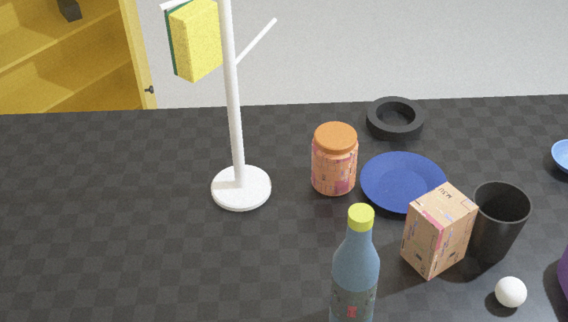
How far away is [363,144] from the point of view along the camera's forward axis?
3.688ft

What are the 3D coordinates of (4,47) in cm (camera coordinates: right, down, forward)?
(-89.2, -36.1, 191.5)

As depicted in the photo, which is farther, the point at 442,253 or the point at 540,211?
the point at 540,211

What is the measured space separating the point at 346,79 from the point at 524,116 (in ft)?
5.591

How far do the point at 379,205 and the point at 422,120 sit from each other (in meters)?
0.234

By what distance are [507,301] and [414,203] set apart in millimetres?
187

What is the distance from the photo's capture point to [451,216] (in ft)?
2.746

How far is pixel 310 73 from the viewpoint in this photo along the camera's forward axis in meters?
2.879

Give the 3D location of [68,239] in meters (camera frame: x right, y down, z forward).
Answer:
(-0.347, 0.127, 0.973)

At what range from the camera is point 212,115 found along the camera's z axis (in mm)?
1195

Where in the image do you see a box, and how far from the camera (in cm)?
(437, 230), 82.3 cm

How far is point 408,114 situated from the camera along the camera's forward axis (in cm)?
118.0

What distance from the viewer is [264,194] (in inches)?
40.04

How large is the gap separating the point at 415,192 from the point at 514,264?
0.197 metres

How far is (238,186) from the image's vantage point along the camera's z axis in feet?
3.369

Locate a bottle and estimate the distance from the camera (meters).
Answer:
(354, 276), 0.737 meters

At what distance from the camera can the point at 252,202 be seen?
100.5 cm

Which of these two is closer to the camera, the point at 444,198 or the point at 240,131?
the point at 444,198

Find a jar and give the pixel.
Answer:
[333, 158]

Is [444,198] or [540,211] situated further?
[540,211]
